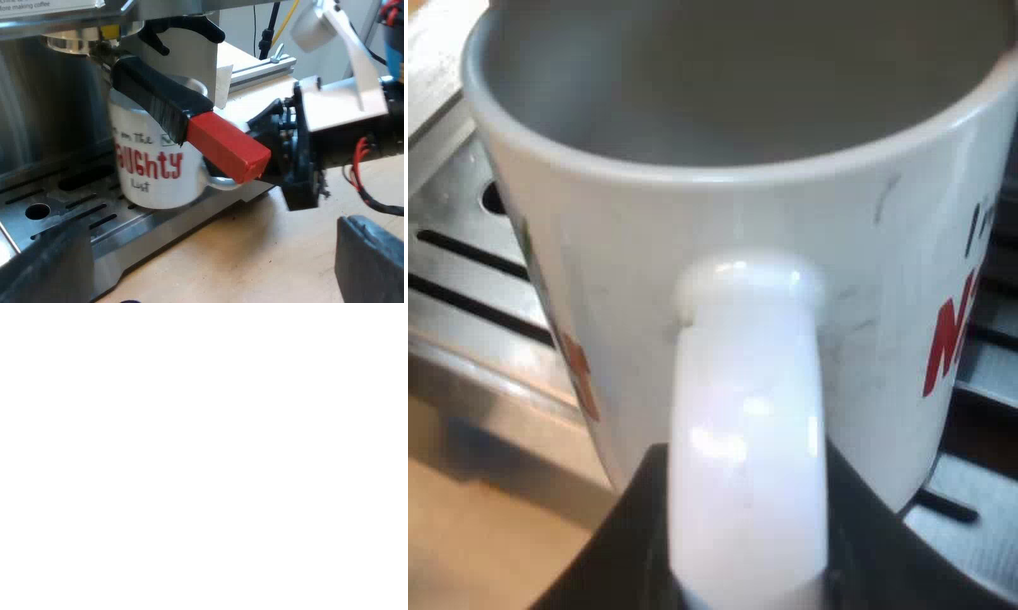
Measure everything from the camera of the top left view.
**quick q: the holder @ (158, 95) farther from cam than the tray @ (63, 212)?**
no

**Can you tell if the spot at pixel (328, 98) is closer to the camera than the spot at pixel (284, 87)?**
yes

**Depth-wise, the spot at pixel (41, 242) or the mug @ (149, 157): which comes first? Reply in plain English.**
Should be the spot at pixel (41, 242).

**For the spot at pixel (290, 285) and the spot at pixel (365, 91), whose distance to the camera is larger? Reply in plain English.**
The spot at pixel (290, 285).

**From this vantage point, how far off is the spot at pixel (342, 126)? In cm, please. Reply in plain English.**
Approximately 25.8 centimetres.

